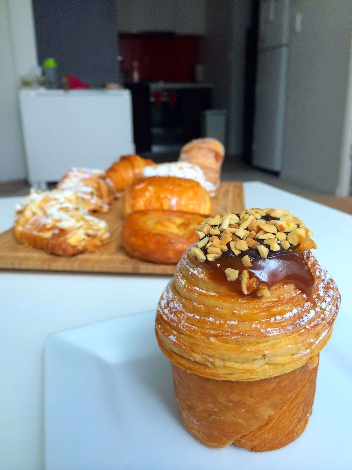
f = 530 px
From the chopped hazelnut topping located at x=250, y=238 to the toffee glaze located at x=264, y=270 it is 17 millimeters.
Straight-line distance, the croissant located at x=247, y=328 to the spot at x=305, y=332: 24 millimeters.
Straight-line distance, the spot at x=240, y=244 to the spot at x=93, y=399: 100 millimeters.
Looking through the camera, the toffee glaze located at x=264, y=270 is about 211 millimeters away.
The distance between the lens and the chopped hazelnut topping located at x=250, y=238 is 221 millimeters.
